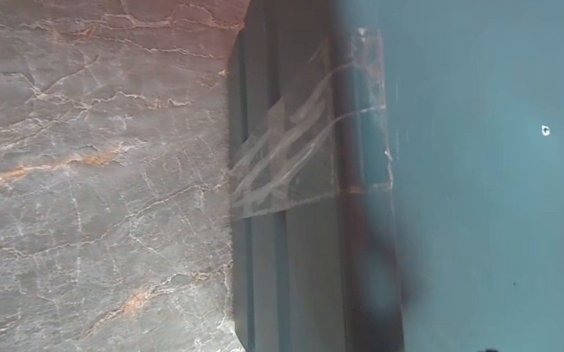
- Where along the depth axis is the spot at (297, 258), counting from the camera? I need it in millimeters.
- 148 millimeters or so.
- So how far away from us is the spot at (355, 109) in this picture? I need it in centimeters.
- That's 10.9 centimeters.
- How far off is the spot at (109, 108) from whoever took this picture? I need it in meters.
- 0.306 meters from the camera.
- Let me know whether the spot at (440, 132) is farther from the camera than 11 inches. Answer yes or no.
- no
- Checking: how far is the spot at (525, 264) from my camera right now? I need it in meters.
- 0.122 meters, roughly.
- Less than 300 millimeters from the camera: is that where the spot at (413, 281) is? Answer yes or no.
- yes
